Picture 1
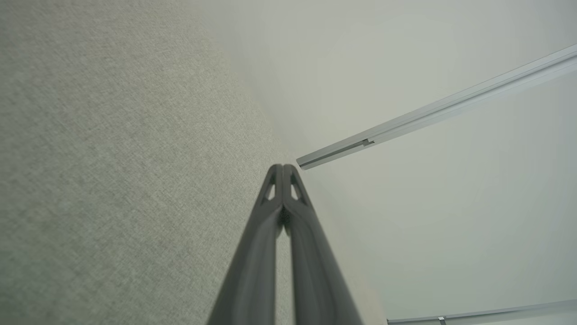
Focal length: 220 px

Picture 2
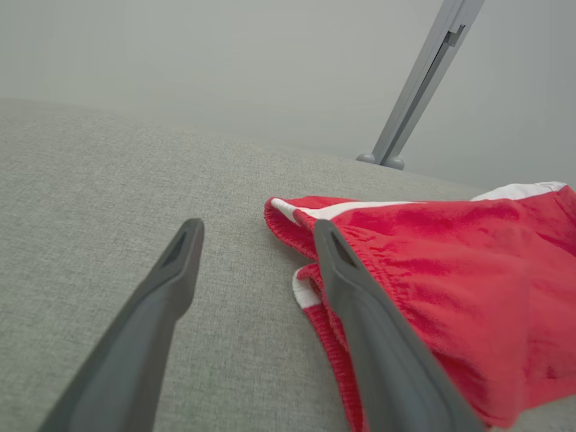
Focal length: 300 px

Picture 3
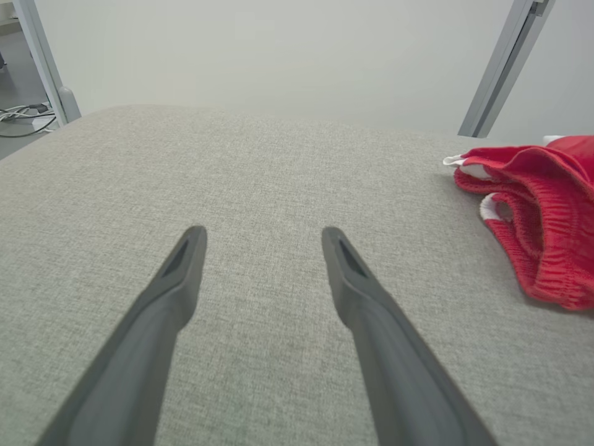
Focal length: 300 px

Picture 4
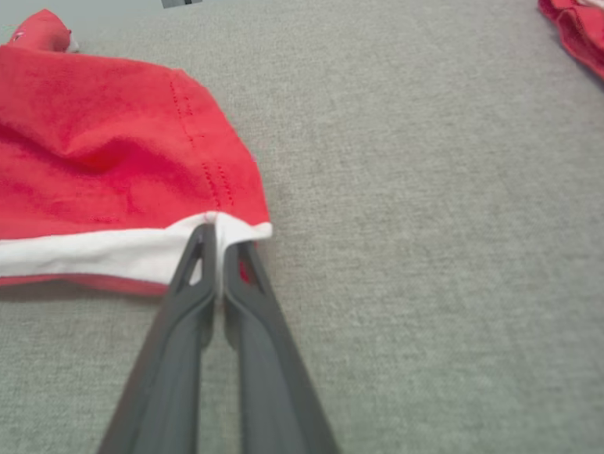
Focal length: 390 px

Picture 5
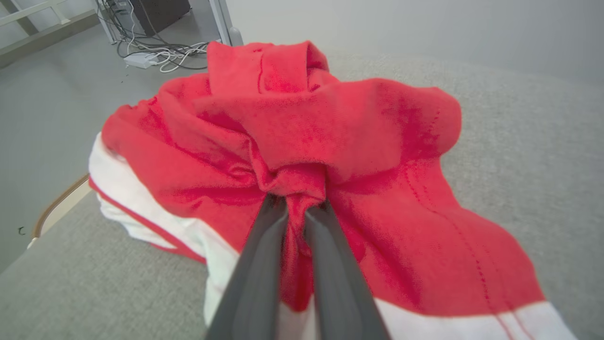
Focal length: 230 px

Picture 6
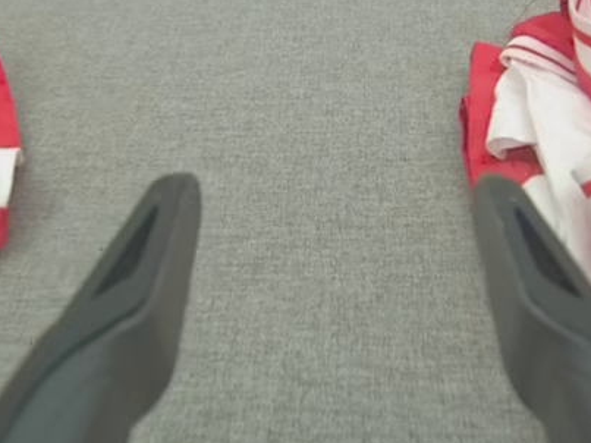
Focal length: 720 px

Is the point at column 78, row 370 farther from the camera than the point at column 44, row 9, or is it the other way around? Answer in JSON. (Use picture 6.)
{"estimate": "point at column 44, row 9"}

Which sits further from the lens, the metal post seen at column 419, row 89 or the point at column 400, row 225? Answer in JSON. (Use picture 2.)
{"estimate": "metal post seen at column 419, row 89"}

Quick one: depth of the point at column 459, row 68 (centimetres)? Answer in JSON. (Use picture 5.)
{"estimate_cm": 21.6}

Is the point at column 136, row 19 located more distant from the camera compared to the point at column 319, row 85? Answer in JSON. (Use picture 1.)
{"estimate": false}

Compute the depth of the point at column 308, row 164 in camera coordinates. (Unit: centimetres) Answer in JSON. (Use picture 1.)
{"estimate_cm": 75.2}

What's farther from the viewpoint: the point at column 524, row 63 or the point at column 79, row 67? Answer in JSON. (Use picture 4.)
{"estimate": "point at column 524, row 63"}

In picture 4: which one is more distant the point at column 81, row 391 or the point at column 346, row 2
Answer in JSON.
{"estimate": "point at column 346, row 2"}

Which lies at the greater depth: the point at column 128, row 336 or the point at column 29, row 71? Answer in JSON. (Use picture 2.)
{"estimate": "point at column 29, row 71"}

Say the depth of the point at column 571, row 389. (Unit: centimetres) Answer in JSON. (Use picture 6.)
{"estimate_cm": 7.2}

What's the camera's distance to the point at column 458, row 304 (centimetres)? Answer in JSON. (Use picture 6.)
{"estimate_cm": 18.9}

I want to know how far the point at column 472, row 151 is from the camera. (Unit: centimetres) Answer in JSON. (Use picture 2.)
{"estimate_cm": 63.7}

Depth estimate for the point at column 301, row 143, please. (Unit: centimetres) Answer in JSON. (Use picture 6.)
{"estimate_cm": 24.5}

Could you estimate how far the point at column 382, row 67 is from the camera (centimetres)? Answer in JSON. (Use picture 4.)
{"estimate_cm": 20.4}

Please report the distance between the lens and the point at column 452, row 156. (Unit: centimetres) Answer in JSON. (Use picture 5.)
{"estimate_cm": 13.7}

